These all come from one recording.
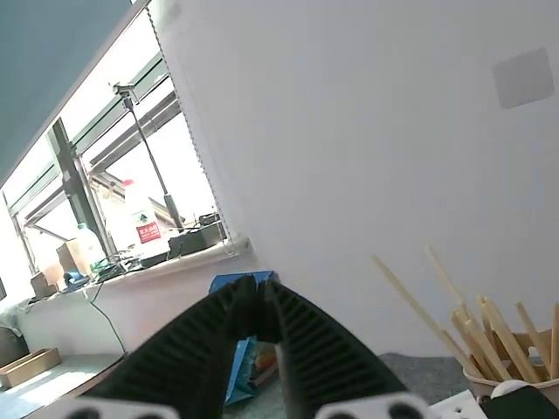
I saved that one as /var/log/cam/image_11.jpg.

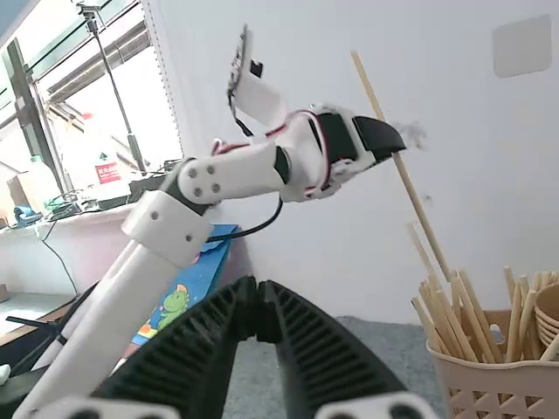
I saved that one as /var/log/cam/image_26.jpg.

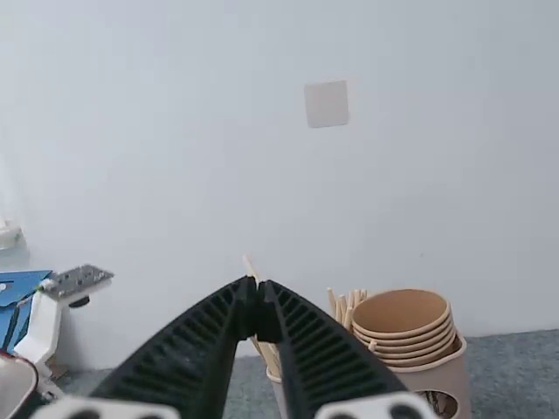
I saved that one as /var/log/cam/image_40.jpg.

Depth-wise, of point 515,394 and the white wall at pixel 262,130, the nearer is point 515,394.
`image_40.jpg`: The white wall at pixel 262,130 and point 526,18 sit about 34.2 centimetres from each other.
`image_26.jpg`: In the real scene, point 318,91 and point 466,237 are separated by 29.5 centimetres, point to point.
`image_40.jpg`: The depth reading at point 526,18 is 46.0 centimetres.
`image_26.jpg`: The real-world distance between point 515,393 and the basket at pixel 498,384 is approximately 1.1 centimetres.
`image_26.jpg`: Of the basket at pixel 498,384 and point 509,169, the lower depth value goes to the basket at pixel 498,384.
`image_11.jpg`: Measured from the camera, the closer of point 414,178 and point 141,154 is point 414,178.
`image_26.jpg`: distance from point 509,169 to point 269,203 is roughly 37.6 centimetres
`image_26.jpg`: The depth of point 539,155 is 45.9 centimetres.
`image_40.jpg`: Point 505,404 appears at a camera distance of 42.3 centimetres.
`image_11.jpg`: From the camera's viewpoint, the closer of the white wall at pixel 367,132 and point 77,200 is the white wall at pixel 367,132.
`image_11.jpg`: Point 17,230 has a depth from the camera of 184.2 centimetres.
